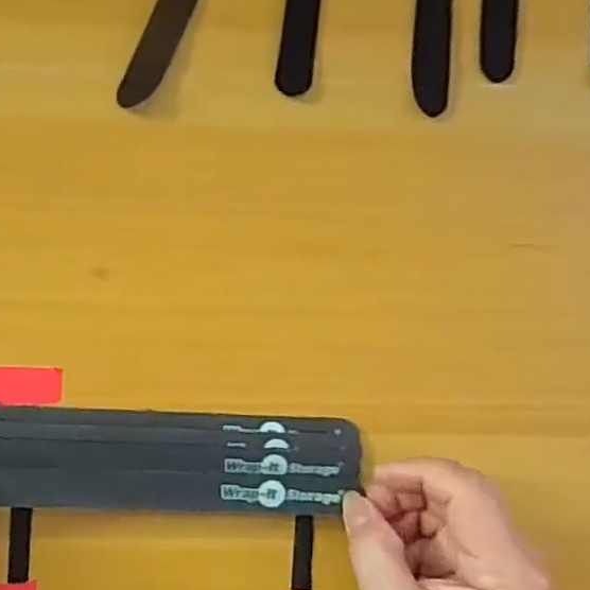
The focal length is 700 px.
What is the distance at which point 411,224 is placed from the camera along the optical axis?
37.4 centimetres

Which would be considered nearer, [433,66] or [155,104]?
[155,104]

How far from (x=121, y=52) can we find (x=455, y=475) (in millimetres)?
250

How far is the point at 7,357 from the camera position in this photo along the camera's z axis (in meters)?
0.32

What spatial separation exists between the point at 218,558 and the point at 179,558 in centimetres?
1.9

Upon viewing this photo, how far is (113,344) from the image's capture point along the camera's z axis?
0.33m

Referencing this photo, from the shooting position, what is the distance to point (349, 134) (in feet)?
1.20

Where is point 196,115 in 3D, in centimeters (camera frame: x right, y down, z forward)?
(-5.0, -8.8, 35.1)

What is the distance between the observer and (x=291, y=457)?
1.133ft

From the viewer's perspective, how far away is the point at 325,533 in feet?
1.15

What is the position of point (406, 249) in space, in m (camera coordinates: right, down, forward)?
(0.052, -0.021, 0.372)

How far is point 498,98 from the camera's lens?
0.40 m

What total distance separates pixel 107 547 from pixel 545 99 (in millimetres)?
319

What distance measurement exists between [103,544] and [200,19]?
265 mm

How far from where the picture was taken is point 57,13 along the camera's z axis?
13.61 inches

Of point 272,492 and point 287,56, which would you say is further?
point 287,56

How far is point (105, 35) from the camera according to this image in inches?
13.70

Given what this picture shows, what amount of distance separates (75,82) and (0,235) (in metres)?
0.08

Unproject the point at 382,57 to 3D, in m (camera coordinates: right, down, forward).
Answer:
(0.040, -0.118, 0.381)

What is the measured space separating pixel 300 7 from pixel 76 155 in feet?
0.44
